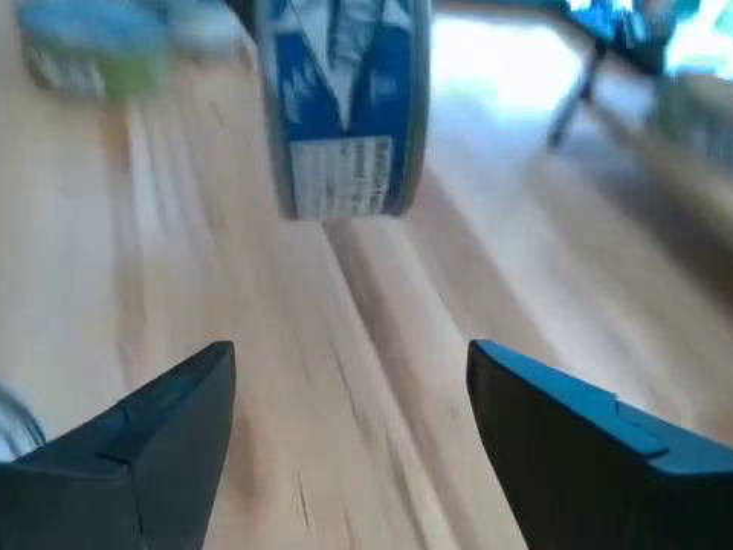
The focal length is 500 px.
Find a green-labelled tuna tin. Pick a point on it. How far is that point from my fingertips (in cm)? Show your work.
Where the fingertips would meet: at (361, 361), depth ≈ 10.9 cm
Green-labelled tuna tin: at (93, 43), depth ≈ 26.6 cm
Ahead = object depth - fingertip depth = 26.6 - 10.9 = 15.7 cm
Right of the fingertips ≈ -12.8 cm
Down from the fingertips ≈ -14.3 cm
Distance = sqrt(ahead^2 + right^2 + down^2) = sqrt(15.7^2 + (-12.8)^2 + (-14.3)^2) = 24.8 cm
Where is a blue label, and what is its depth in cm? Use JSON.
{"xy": [341, 38], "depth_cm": 9.9}
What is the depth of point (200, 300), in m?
0.206
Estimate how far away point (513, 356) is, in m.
0.097
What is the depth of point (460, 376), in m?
0.207
